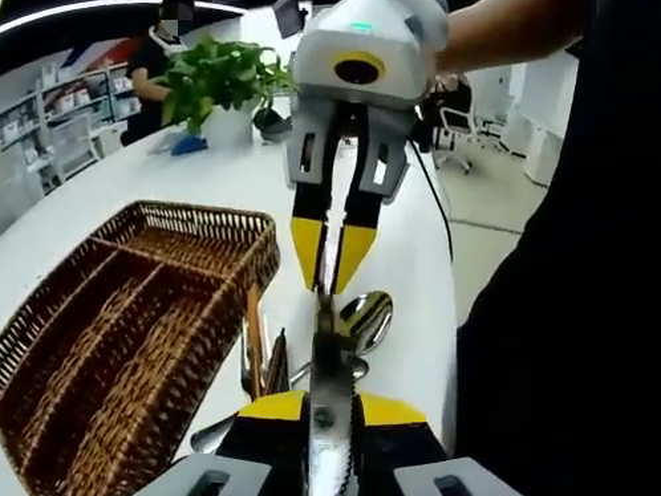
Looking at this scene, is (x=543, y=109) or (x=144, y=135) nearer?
(x=144, y=135)

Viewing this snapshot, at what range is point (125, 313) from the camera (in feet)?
0.614

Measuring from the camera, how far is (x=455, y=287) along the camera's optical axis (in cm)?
130.0

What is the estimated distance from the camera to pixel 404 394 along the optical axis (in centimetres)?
18.4

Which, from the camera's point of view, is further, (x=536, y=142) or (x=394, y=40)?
(x=536, y=142)

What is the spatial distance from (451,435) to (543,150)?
3.346m

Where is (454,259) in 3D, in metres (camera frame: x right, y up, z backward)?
(0.697, -0.061, -1.467)

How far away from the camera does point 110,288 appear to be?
0.792 feet

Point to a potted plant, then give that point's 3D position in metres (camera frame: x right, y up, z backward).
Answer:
(218, 78), at (-0.255, 0.385, -0.514)

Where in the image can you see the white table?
[40, 244]

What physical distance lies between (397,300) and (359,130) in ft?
0.529

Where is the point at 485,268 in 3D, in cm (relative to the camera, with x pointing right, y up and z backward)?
(86.7, -11.1, -140.1)

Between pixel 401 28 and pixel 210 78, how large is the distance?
0.585 meters

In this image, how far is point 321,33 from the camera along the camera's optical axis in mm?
104

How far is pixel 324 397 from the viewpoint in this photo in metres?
0.099

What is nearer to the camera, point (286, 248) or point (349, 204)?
point (349, 204)

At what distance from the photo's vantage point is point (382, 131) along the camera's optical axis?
171 millimetres

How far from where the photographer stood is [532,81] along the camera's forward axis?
259.1 centimetres

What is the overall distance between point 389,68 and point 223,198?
385 millimetres
